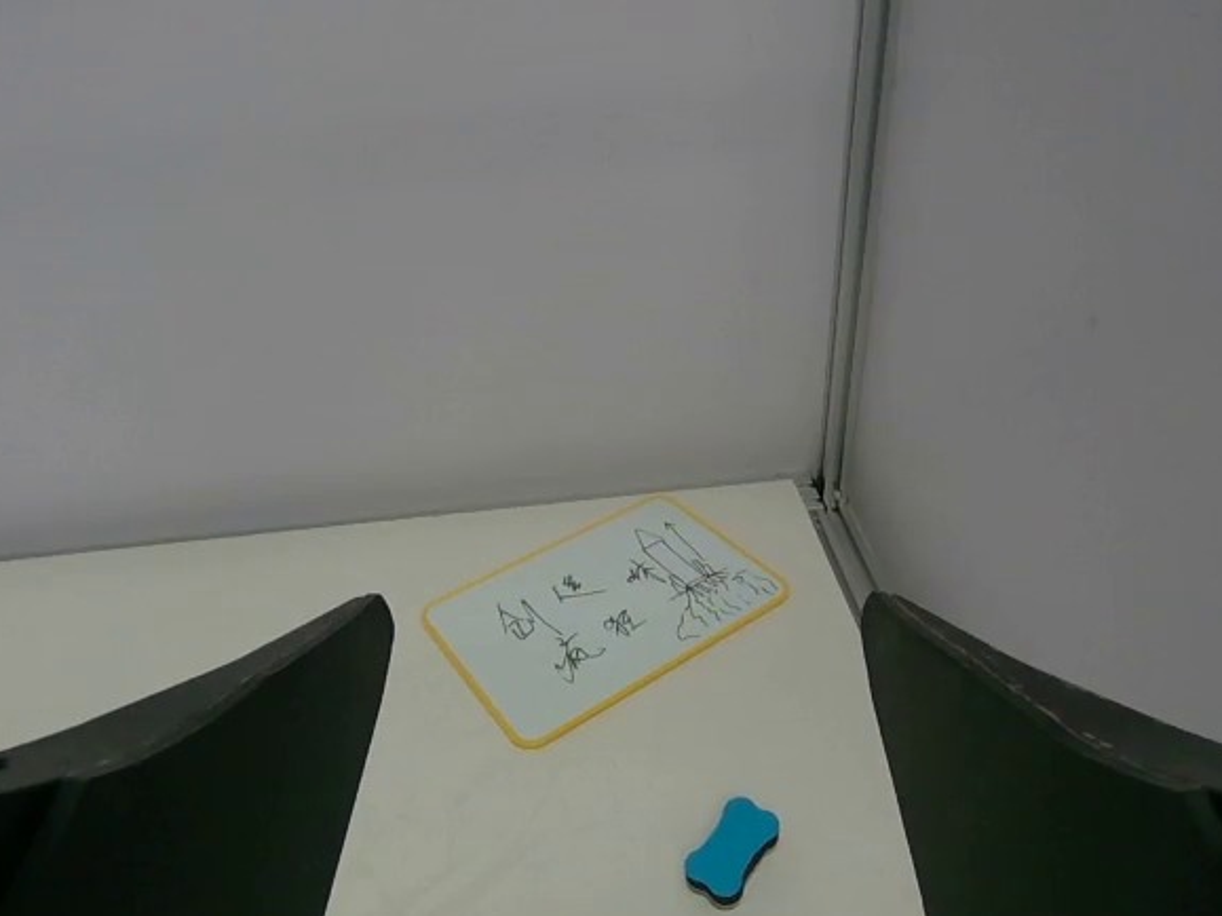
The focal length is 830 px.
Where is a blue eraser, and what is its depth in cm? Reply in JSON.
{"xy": [718, 870], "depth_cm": 53.9}
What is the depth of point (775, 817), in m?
0.567
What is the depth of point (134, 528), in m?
0.926
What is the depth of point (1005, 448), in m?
0.564
